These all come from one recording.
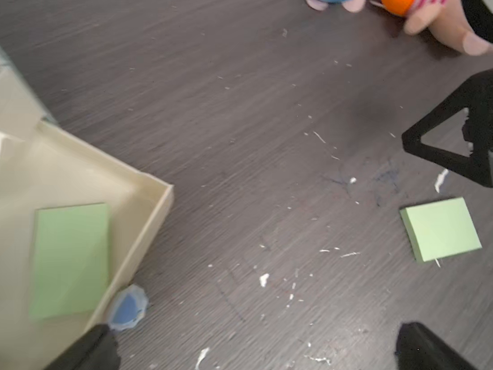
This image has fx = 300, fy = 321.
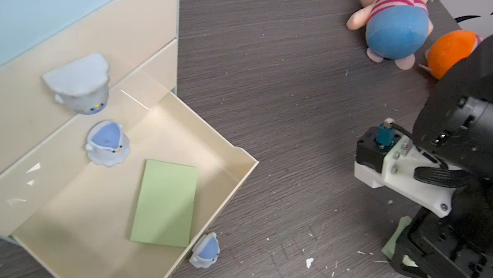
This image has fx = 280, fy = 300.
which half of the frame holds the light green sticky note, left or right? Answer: left
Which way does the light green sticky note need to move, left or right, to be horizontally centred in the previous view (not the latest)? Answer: right
